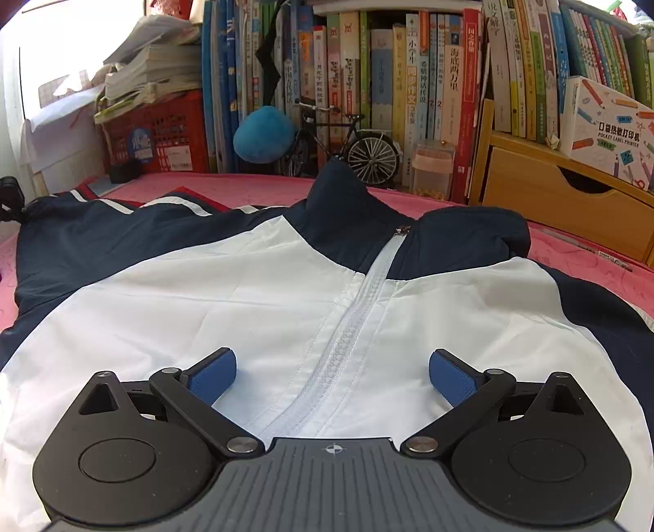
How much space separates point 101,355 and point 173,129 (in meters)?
0.402

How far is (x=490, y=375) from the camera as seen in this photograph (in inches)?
3.43

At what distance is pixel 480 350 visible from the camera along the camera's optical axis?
0.459ft

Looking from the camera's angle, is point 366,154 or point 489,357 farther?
point 366,154

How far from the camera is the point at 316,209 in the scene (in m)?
0.232

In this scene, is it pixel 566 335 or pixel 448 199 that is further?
pixel 448 199

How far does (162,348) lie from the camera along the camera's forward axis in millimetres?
146

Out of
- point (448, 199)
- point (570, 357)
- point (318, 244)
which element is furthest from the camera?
point (448, 199)

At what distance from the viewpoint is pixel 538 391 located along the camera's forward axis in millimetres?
73

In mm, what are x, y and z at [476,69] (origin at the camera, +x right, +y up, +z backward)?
(142, 212, -227)

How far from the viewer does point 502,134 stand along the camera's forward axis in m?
0.285

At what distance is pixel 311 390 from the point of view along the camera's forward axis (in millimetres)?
129

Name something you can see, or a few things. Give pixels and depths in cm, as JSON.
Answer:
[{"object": "pink mat", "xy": [572, 250], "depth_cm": 24.6}, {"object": "model bicycle", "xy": [356, 143], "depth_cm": 34.9}, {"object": "navy collar", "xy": [339, 192], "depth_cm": 23.5}, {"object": "wooden drawer box", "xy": [564, 197], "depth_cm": 25.0}]

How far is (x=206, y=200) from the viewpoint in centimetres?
29.5

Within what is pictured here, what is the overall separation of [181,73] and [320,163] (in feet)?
0.852

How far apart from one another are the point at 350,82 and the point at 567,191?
28.1cm

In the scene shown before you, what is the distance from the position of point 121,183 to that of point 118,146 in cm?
10.1

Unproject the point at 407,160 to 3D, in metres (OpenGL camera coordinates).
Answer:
(0.089, 0.147, -0.345)
